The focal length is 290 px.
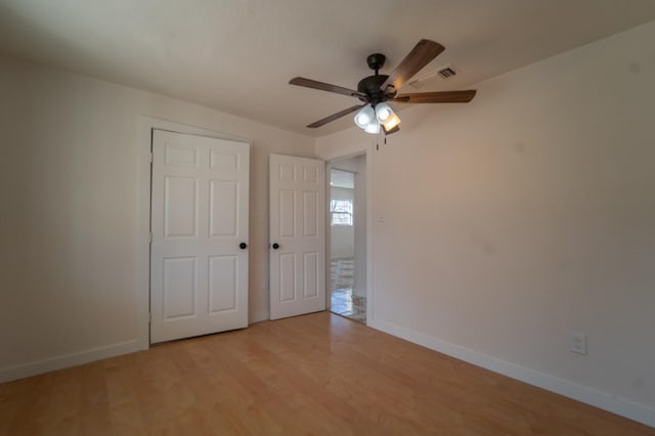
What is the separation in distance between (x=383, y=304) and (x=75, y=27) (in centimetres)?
348

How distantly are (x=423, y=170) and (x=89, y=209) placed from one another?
3136 millimetres

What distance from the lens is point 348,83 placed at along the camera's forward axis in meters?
2.55

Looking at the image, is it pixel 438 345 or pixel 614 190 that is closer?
pixel 614 190

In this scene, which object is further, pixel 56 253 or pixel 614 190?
pixel 56 253

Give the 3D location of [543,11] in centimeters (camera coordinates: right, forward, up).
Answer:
(127, 170, 121)

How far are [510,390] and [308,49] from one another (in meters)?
2.88

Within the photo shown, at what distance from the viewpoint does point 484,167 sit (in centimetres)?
251

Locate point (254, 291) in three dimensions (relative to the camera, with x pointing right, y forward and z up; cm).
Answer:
(-91, 359, -91)

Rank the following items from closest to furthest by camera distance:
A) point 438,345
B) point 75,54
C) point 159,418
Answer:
point 159,418 < point 75,54 < point 438,345

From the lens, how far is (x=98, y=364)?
8.13 ft

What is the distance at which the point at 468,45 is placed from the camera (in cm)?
202

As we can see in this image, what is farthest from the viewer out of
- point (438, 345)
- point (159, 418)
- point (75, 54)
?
point (438, 345)

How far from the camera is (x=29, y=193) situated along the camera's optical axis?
2314 mm

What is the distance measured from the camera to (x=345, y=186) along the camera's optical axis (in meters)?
9.82

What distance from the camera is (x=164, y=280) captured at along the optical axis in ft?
9.56

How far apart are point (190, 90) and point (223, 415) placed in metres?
2.74

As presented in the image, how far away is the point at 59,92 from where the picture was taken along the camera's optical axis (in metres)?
2.44

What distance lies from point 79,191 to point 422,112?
327 cm

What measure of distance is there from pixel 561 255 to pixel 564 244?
9 centimetres

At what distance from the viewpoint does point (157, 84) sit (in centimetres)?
267

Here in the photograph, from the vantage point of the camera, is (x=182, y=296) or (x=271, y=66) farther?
(x=182, y=296)

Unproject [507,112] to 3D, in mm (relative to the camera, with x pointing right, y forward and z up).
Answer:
(1480, 2377, 873)
